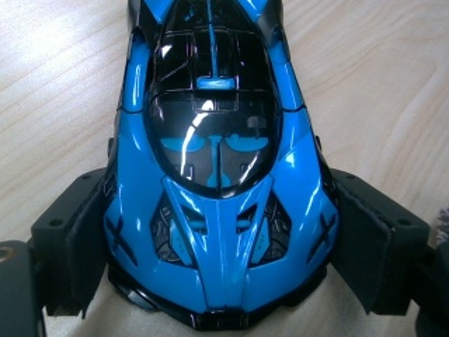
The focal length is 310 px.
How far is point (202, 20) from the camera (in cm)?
9.6
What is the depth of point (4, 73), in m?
0.145
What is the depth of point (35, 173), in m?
0.118
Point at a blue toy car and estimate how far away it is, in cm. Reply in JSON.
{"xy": [220, 209], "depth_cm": 7.7}
